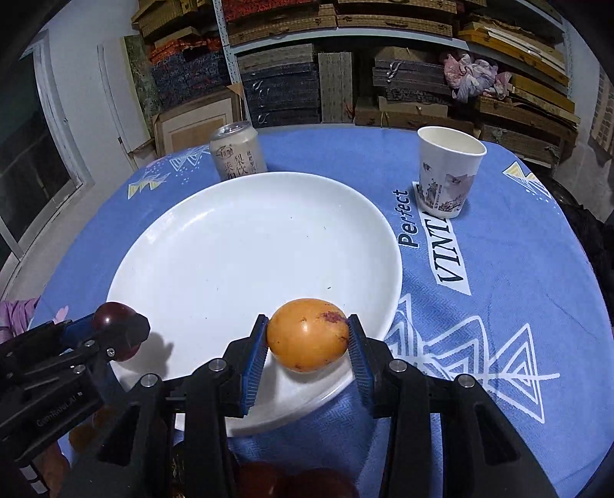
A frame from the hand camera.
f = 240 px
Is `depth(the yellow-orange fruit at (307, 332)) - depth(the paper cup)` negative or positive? negative
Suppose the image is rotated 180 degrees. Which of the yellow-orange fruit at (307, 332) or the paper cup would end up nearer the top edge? the yellow-orange fruit
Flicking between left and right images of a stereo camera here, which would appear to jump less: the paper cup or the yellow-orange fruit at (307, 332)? the paper cup
